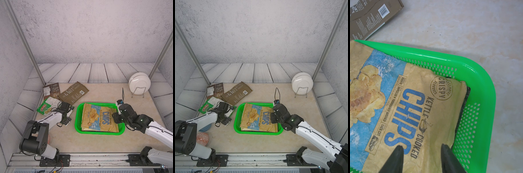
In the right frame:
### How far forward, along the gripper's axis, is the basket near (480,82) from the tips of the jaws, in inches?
3.8in

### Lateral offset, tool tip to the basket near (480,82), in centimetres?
9.9cm right

